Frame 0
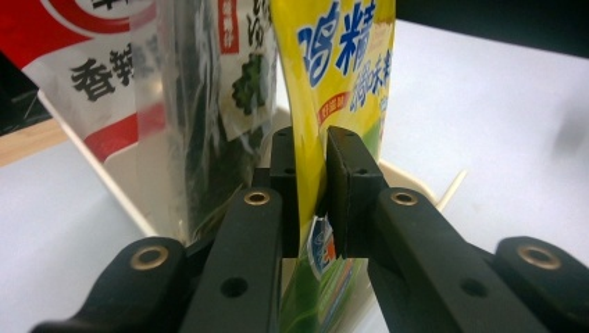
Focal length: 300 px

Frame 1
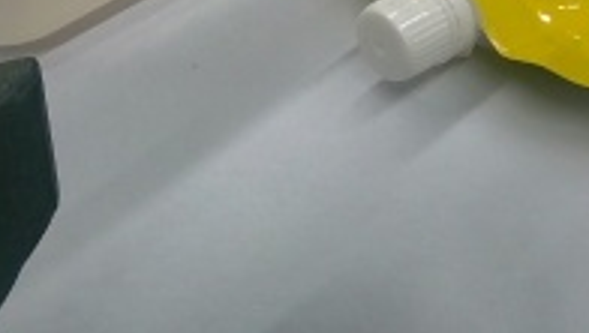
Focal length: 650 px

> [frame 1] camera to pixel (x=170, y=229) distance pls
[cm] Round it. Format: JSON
{"answer_cm": 15}
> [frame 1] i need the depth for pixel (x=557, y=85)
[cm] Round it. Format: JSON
{"answer_cm": 16}
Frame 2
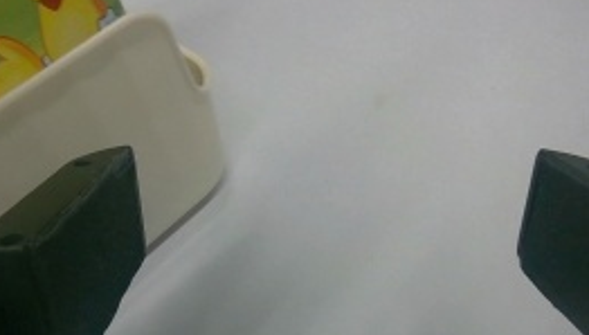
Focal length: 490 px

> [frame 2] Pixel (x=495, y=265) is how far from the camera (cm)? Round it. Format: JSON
{"answer_cm": 17}
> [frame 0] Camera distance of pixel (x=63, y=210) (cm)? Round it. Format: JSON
{"answer_cm": 23}
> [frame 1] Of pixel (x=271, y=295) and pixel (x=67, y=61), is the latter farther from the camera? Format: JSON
{"answer": true}
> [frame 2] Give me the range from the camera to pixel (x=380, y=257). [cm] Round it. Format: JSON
{"answer_cm": 18}
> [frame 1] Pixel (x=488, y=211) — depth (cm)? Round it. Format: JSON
{"answer_cm": 14}
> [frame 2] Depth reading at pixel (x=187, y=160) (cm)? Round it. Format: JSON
{"answer_cm": 18}
